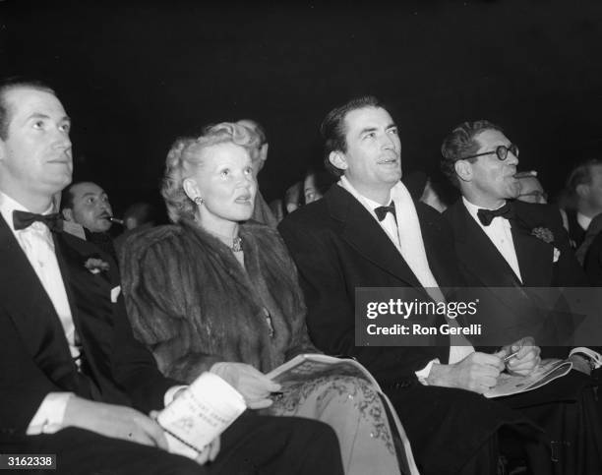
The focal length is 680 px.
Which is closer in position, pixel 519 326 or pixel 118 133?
pixel 519 326

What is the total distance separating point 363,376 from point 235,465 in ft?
1.95

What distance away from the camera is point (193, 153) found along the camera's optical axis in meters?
3.19

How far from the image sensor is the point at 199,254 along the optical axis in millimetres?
3037

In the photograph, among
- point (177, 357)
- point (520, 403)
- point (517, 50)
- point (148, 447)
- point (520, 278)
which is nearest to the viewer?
point (148, 447)

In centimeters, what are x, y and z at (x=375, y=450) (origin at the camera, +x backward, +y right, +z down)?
(-250, 27, 79)

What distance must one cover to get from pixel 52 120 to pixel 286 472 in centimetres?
155

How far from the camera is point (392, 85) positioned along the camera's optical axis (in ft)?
24.0

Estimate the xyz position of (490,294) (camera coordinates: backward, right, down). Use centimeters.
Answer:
(-387, 108, 33)

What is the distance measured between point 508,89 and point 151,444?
6.51m

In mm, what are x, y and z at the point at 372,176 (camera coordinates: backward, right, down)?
(-3652, 384, -328)

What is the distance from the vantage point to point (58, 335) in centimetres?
232

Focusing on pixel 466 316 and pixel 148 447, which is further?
pixel 466 316

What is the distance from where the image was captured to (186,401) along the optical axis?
205 centimetres

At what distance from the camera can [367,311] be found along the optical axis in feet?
10.9

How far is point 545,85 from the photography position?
7.57 metres

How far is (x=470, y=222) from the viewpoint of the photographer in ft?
13.5

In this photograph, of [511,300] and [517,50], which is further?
[517,50]

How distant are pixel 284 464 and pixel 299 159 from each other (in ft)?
16.6

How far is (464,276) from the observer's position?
154 inches

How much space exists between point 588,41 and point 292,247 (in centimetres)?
536

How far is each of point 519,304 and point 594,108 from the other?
463 centimetres

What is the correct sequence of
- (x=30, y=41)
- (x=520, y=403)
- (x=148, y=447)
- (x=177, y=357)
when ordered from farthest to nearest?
(x=30, y=41)
(x=520, y=403)
(x=177, y=357)
(x=148, y=447)
